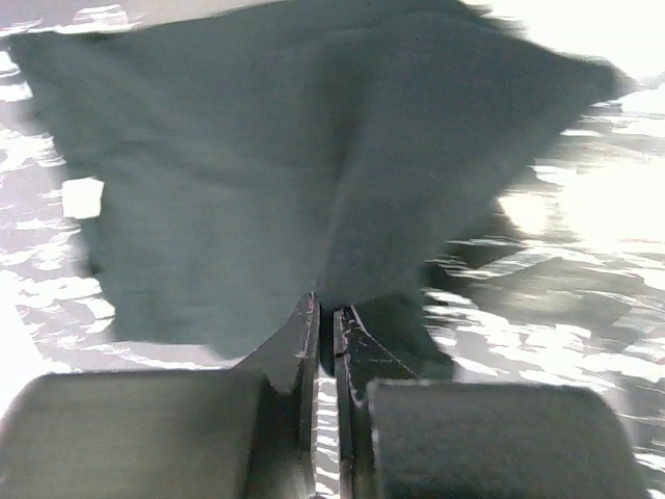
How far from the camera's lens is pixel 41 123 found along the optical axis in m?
0.348

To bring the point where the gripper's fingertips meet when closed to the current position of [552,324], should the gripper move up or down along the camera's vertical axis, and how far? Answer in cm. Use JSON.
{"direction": "down", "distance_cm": 2.7}

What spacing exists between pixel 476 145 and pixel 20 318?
1.920 feet

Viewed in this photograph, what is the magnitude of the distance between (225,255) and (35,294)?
0.307m

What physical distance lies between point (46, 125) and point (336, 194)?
0.274 m

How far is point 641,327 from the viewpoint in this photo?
0.791 ft

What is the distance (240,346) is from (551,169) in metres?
0.292

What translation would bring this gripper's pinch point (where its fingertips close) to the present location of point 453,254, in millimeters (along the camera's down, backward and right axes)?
(-19, -115, 80)

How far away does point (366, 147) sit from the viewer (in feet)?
0.808

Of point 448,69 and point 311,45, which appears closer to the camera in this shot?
point 448,69

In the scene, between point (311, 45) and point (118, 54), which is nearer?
point (311, 45)

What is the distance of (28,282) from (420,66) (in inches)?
19.66

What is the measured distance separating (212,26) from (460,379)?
0.300m

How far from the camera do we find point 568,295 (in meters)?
0.248

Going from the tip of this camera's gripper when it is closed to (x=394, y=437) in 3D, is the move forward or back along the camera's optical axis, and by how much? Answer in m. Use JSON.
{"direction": "back", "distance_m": 0.104}

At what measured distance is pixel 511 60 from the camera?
0.197m

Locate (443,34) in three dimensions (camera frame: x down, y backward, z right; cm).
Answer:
(-11.1, -20.4, 5.5)

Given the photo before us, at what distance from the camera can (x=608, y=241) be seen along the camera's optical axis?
0.745 ft

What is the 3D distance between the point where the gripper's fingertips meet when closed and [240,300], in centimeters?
21.9

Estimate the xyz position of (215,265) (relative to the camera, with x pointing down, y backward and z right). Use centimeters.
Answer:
(1.0, -34.4, -10.0)

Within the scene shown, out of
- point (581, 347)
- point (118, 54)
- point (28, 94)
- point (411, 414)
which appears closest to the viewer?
point (411, 414)

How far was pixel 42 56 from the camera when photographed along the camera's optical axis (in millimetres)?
316

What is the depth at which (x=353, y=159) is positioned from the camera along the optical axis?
0.253 metres

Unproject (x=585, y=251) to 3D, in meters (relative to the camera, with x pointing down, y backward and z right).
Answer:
(-0.001, -0.234, 0.146)

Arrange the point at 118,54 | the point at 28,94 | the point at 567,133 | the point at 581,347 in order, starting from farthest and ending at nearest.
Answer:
the point at 28,94 → the point at 118,54 → the point at 581,347 → the point at 567,133

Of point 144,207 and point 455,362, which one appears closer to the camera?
point 455,362

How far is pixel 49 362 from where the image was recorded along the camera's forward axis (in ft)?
1.773
